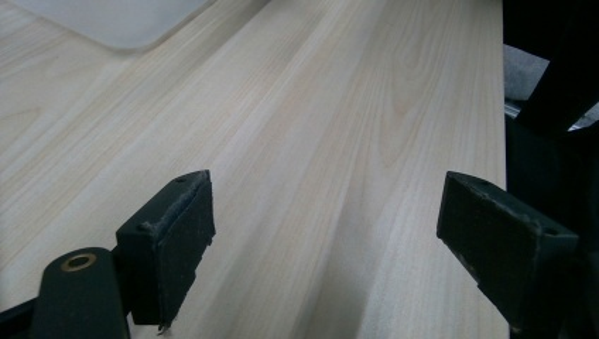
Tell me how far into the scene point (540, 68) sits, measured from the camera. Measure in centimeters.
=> 157.1 centimeters
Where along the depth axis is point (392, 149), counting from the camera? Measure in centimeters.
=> 17.4 centimeters
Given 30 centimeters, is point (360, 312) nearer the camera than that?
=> yes
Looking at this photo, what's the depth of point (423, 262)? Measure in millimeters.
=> 140 millimeters
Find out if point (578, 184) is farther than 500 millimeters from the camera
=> no
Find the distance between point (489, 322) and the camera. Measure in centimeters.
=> 13.0 centimeters
